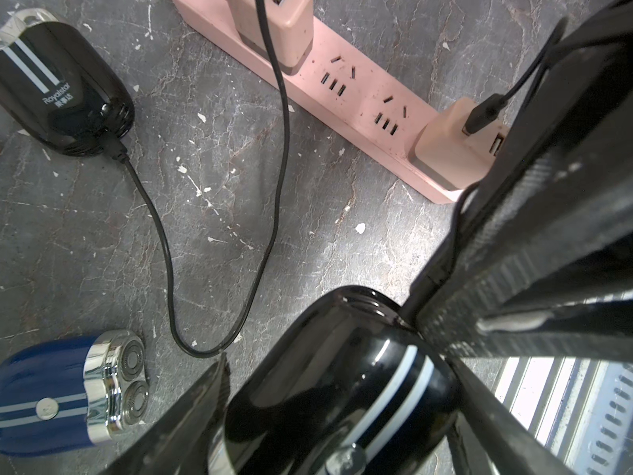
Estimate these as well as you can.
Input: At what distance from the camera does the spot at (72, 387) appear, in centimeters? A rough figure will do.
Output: 15
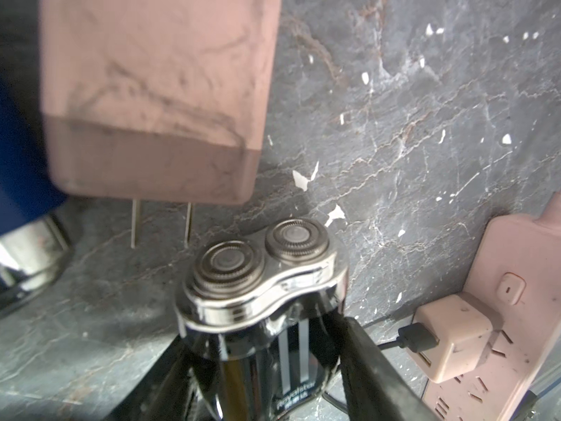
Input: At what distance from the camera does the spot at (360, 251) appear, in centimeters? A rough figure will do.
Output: 12
